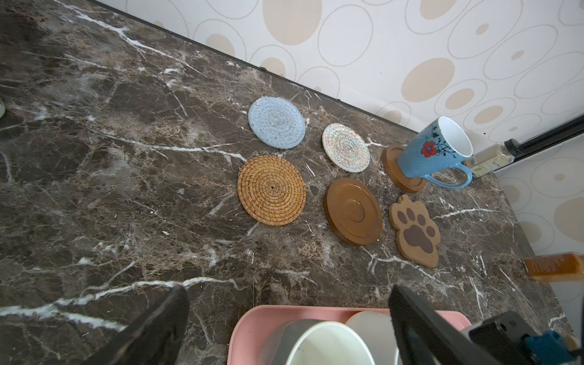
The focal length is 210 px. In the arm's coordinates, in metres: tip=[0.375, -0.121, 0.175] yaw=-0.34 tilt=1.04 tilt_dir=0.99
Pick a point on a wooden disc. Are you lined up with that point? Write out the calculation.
Wooden disc: pixel (353, 210)
Where the gripper would land, going straight down: (230, 307)
Error right in the image ≈ 0.182 m
Error up in the image ≈ 0.129 m
Image right, in the arm's axes = (cos(yaw), sin(yaw)) = (cos(-0.34), sin(-0.34)) = (0.943, -0.333)
Image up, in the arm's axes = (-sin(yaw), cos(yaw)) = (0.333, 0.943)
Move = error right * image right + error up * image up = 0.182 * (0.943, -0.333) + 0.129 * (0.333, 0.943) = (0.215, 0.061) m
New position = tip + move = (0.375, -0.121) + (0.215, 0.061) = (0.590, -0.060) m
Distance to move = sqrt(0.215^2 + 0.061^2) = 0.223 m
Lined up (within 0.02 m)? 0.223 >= 0.02, so no
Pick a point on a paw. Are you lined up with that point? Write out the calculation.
Paw: pixel (414, 230)
Where the gripper would land, going straight down: (230, 307)
Error right in the image ≈ 0.315 m
Error up in the image ≈ 0.113 m
Image right, in the arm's axes = (cos(yaw), sin(yaw)) = (cos(-0.34), sin(-0.34)) = (0.943, -0.333)
Image up, in the arm's axes = (-sin(yaw), cos(yaw)) = (0.333, 0.943)
Move = error right * image right + error up * image up = 0.315 * (0.943, -0.333) + 0.113 * (0.333, 0.943) = (0.335, 0.002) m
New position = tip + move = (0.375, -0.121) + (0.335, 0.002) = (0.710, -0.119) m
Distance to move = sqrt(0.335^2 + 0.002^2) = 0.335 m
Lined up (within 0.02 m)? 0.335 >= 0.02, so no
